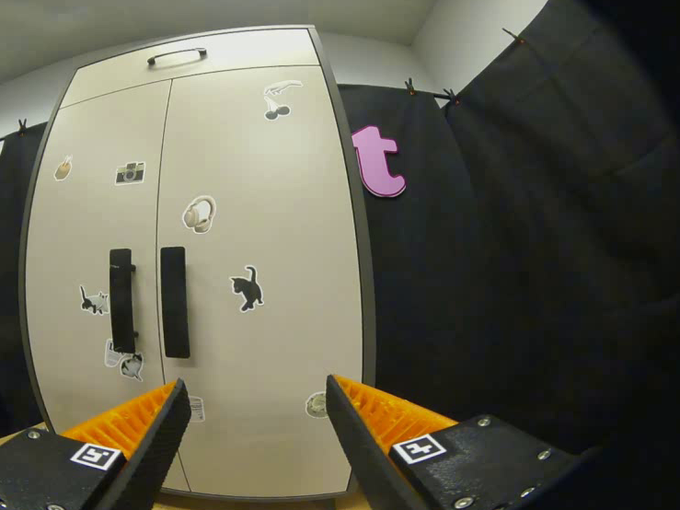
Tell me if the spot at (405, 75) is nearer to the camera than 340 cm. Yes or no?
yes
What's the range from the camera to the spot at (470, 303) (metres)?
Estimated at 0.833 m.
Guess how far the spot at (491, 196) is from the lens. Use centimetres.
Looks like 83.1 cm.
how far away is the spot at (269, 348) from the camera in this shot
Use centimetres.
The spot at (269, 348) sits about 31.5 cm away.
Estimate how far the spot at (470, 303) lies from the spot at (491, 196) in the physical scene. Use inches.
About 14.4 in apart.
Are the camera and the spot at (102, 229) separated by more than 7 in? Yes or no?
yes
